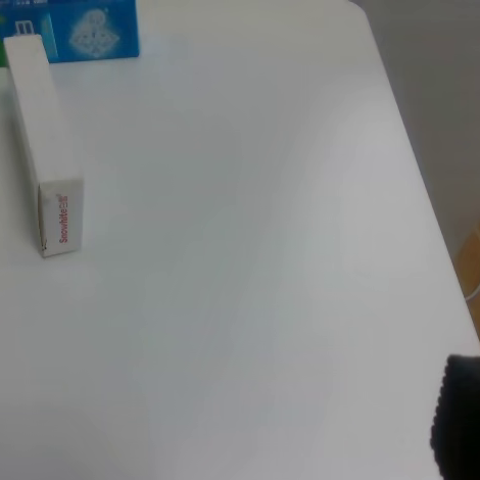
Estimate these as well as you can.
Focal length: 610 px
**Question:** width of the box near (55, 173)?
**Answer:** It's about 3.1 cm across.

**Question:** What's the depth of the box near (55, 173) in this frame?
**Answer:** 38.7 cm.

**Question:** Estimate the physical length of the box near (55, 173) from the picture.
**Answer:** It measures roughly 16.5 cm.

